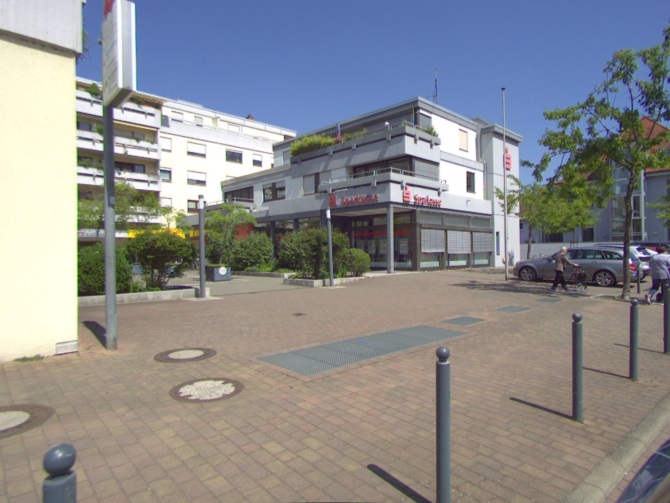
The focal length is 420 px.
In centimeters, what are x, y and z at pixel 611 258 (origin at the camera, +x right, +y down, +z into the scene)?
(1032, 26, 1554)

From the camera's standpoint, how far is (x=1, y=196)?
5.05 m

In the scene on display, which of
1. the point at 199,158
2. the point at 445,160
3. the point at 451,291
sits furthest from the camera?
the point at 199,158

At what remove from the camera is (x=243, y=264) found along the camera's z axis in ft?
85.5

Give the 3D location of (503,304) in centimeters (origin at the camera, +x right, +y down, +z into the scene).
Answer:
(429, 130, 1057)

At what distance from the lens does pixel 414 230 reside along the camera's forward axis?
22.3 metres

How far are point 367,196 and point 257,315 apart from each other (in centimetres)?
1386

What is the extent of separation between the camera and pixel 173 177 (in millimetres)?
38659

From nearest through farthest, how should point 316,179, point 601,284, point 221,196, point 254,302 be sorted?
1. point 254,302
2. point 601,284
3. point 316,179
4. point 221,196

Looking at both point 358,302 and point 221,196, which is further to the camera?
point 221,196

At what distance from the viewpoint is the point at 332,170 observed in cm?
2640

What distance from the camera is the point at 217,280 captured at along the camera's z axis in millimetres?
20904

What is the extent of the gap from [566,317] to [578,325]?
89 centimetres

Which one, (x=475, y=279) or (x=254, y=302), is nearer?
(x=254, y=302)

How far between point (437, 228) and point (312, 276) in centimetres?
927

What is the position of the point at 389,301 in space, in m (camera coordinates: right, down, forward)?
(1.45, 1.28, 11.05)

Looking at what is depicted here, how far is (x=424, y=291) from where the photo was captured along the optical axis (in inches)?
536

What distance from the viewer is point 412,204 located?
21.9m

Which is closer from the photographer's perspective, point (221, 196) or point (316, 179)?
point (316, 179)

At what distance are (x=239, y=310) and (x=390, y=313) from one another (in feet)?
11.0

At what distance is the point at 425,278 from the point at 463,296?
17.6 feet

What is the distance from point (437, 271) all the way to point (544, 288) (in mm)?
7348

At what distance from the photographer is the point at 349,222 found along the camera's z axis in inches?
1015
